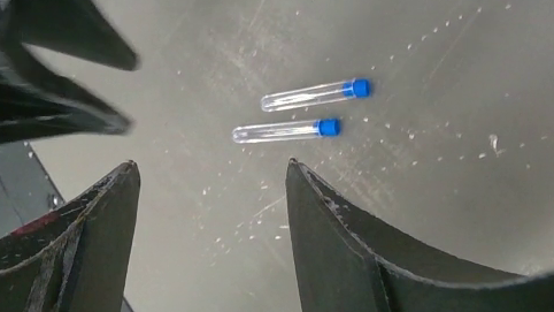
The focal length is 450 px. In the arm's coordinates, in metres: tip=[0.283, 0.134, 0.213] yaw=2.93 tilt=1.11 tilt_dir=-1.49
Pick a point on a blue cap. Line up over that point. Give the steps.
Blue cap: at (330, 127)
Spot straight below the gripper: (357, 179)
Offset right in the image ≈ -0.015 m
Offset up in the image ≈ 0.038 m
Image right, in the arm's axes = (cos(yaw), sin(yaw)) = (cos(2.93), sin(2.93)) = (-0.978, 0.210)
Image up, in the arm's axes = (-sin(yaw), cos(yaw)) = (-0.210, -0.978)
Move = offset right * image right + offset up * image up = -0.015 * (-0.978, 0.210) + 0.038 * (-0.210, -0.978) = (0.007, -0.040) m
Goal = tip + move = (0.283, 0.134) + (0.007, -0.040) = (0.290, 0.094) m
Length of the move = sqrt(0.007^2 + (-0.040)^2) = 0.041 m
Lined up already (within 0.02 m)? 0.041 >= 0.02, so no
